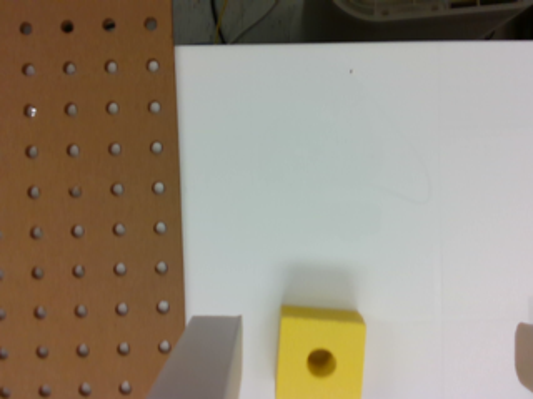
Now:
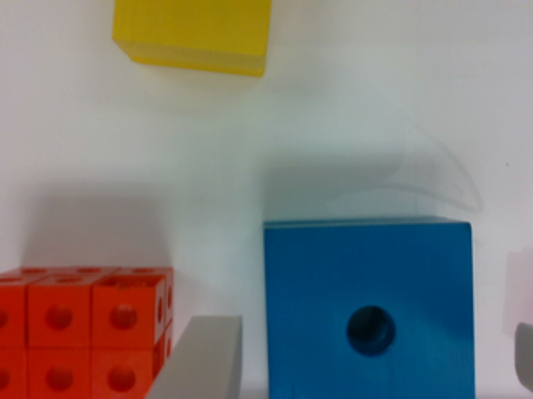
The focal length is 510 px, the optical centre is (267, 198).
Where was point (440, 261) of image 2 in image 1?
out of view
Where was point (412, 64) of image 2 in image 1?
[442, 382]
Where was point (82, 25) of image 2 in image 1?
[244, 364]
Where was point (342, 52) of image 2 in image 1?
[399, 376]
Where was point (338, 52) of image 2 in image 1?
[397, 376]
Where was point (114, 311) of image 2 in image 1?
out of view
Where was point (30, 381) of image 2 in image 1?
out of view
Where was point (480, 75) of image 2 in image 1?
[483, 388]
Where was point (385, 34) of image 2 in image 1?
[425, 364]
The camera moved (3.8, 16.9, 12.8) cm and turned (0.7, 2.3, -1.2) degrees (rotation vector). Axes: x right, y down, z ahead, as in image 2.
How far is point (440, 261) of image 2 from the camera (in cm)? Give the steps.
Same point in image 1: out of view, so can't triangulate
Depth ~ 16.1 cm
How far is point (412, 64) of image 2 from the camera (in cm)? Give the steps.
Same point in image 1: (442, 382)
Lens distortion: small
Corrected for the turn = (442, 382) rotated by (-0.7, -2.3, 1.2) degrees = (416, 390)
Shift in y = 390 - 64 = 326 px
Pixels from centre = 390 - 198 = 192 px
Depth = (focal length * move down - pixels from centre * move ahead) / shift = (510 * 16.9 - 192 * 12.8) / 326 = (8619 - 2457.6) / 326 = 6161.4 / 326 = 18.9 cm
